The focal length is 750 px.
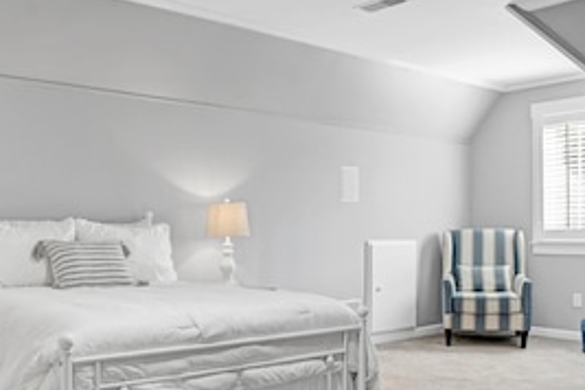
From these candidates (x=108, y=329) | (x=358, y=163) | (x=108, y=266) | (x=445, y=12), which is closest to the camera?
(x=108, y=329)

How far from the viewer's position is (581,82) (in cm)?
712

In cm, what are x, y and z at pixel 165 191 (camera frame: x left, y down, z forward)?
(92, -2, 539)

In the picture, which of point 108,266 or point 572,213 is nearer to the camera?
point 108,266

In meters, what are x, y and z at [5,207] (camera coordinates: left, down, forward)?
(1.77, 0.08, 4.57)

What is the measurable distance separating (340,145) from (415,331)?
198 cm

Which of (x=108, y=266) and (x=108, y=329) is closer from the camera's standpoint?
(x=108, y=329)

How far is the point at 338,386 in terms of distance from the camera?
3.46 metres

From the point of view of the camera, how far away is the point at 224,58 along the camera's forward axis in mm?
5474

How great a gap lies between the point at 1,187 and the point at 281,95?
2393 mm

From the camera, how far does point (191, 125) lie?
559cm

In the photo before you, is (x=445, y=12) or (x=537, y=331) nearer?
(x=445, y=12)

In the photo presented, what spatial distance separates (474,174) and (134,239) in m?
4.43

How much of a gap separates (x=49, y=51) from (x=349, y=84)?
2.67 meters

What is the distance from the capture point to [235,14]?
17.0ft

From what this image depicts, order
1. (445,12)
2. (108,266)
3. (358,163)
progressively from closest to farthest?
1. (108,266)
2. (445,12)
3. (358,163)

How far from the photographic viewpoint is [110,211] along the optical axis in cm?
507

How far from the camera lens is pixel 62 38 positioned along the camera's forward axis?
4624 mm

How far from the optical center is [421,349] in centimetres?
662

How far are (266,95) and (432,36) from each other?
1.34 m

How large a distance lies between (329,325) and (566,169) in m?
4.62

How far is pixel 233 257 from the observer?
5767 millimetres

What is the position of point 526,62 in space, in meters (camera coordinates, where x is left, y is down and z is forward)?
(-1.99, -1.12, 6.57)
